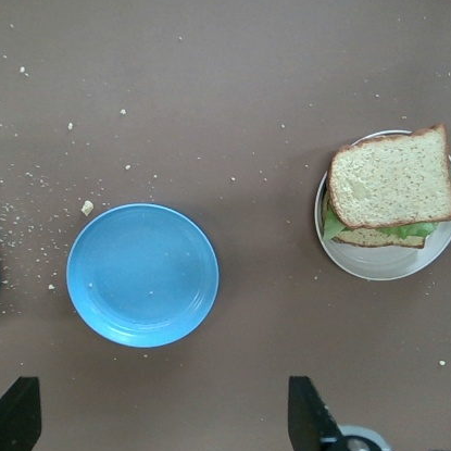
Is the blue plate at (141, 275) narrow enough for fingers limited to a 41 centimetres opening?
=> yes
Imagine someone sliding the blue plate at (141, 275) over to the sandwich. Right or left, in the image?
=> right
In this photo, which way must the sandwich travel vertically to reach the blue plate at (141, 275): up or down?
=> down
